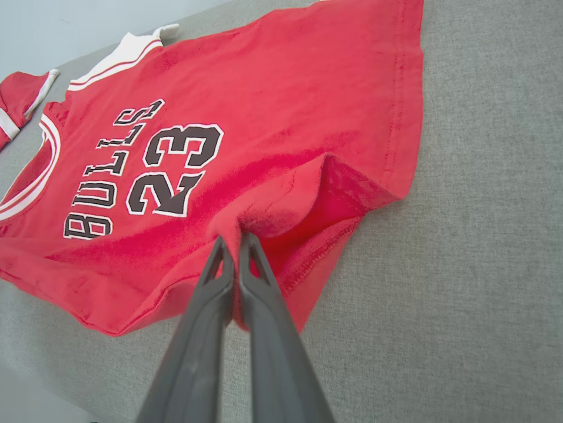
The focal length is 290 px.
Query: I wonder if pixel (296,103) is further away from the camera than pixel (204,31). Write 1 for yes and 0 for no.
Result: 0
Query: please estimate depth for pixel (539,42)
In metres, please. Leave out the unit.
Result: 0.191
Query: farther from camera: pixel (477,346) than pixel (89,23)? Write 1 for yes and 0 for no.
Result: 0
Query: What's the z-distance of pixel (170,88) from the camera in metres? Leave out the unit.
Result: 0.271
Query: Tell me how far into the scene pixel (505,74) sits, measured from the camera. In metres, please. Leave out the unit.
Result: 0.187
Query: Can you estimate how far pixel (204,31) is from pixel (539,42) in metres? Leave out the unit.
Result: 0.305
